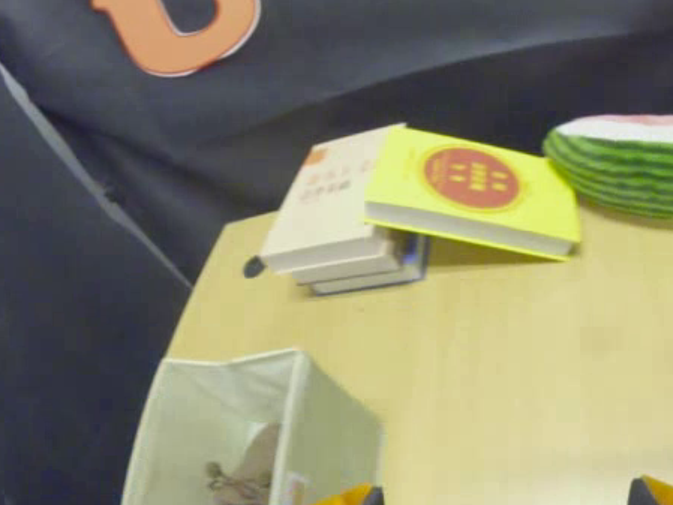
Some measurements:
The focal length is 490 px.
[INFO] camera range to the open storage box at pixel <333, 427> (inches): 17
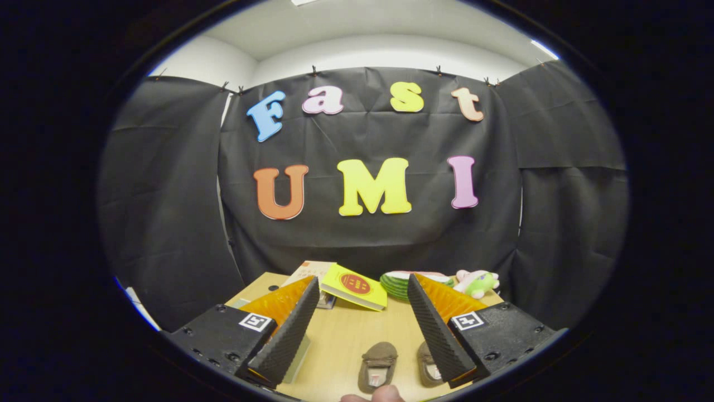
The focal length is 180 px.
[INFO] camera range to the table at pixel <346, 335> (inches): 18
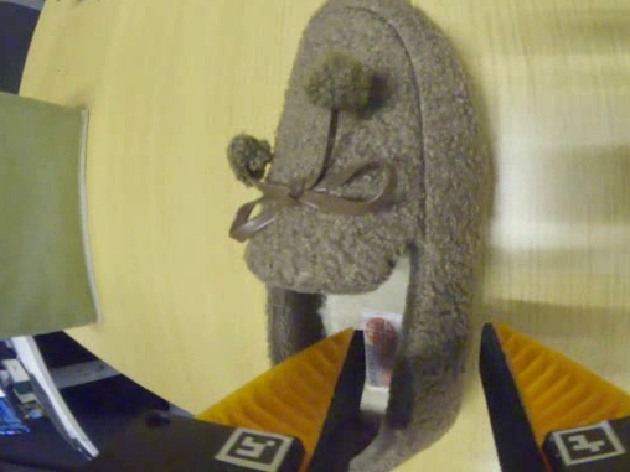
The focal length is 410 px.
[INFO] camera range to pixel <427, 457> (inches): 8
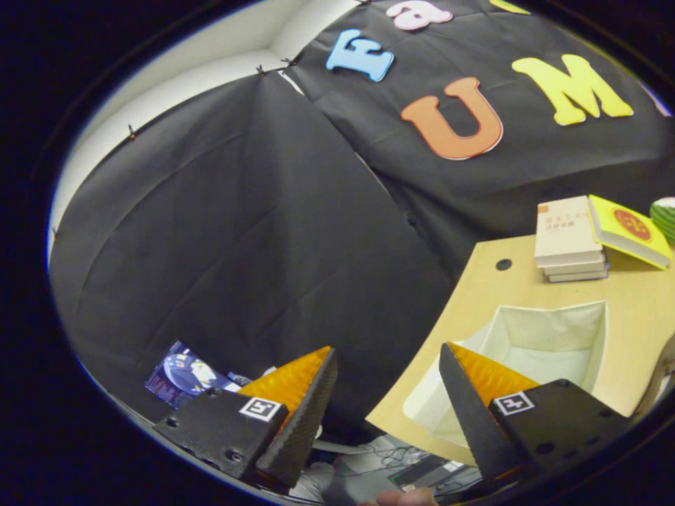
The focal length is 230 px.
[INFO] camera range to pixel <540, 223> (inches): 18
